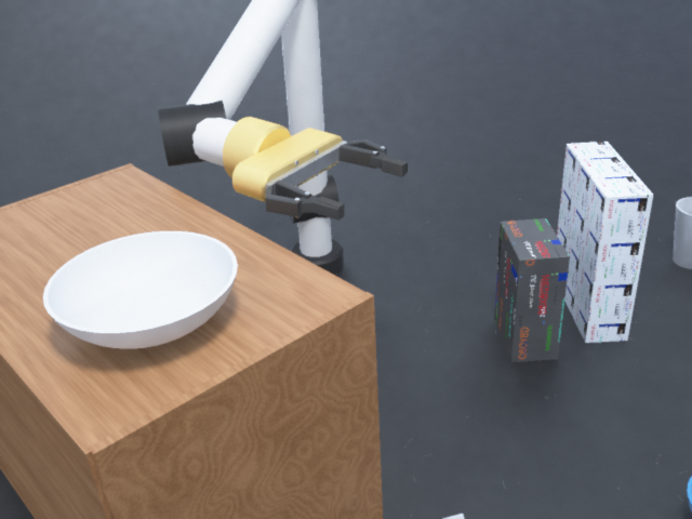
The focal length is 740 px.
Prompt: how far is the bowl located at (142, 289) from the box located at (530, 289) in real life
Response: About 49.3cm.

Prompt: which one is more distant the box located at (530, 289) or the spot at (261, 410)
Response: The box located at (530, 289).

Prompt: For this image, is the camera closer to the spot at (646, 285) or not, when compared with the spot at (41, 425)?
Response: No.

Prompt: From where this photo was taken, how far away is the bowl located at (142, 289)?
Response: About 59.8cm.

Prompt: What distance separates the spot at (107, 389) from the camera?
Response: About 50.0cm.

Prompt: What is the distance between the camera and the spot at (584, 421)?
Response: About 85.9cm.

Prompt: I need to know which is nearer the camera, the spot at (71, 315) or the spot at (543, 9).
Response: The spot at (71, 315).

